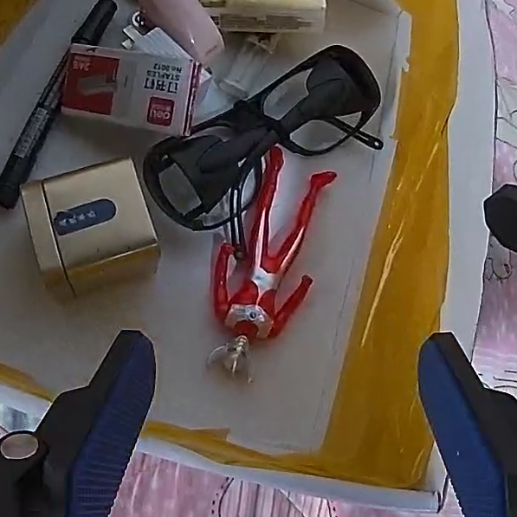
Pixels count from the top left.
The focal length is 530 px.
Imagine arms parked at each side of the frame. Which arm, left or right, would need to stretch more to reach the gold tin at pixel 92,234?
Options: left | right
right
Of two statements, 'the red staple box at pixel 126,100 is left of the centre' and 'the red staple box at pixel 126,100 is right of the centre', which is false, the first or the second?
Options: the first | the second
the second
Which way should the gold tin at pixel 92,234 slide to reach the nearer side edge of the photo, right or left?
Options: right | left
left
